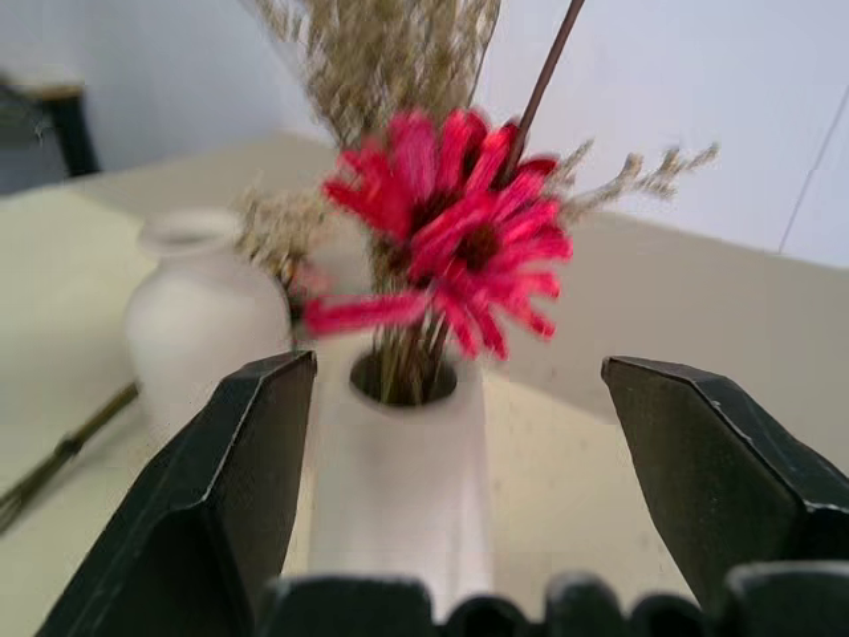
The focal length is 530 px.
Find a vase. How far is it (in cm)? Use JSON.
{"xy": [207, 315], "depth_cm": 23.7}
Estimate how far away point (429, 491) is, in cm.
14.5
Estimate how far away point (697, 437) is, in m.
0.07
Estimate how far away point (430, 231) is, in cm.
10.2
